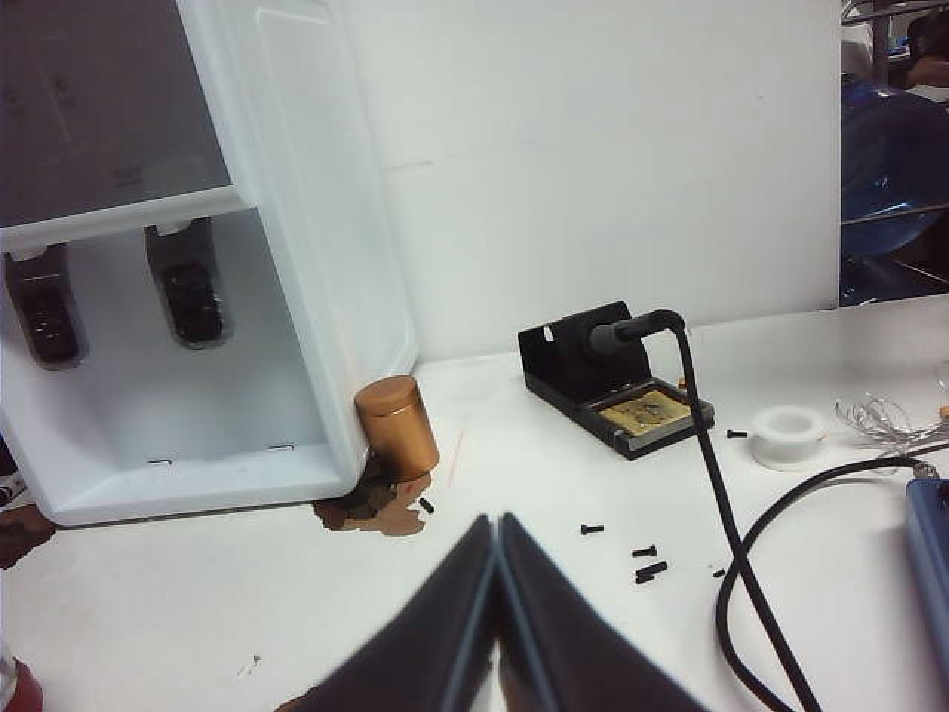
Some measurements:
**Is this statement true or false: the small copper-coloured cylinder at [390, 407] is not to the right of the tape roll at [789, 433]?**
True.

**Drag the tape roll at [789, 433] horizontally toward the nearest side edge of the frame. Which of its sides is at the back, left or right?**
Left.

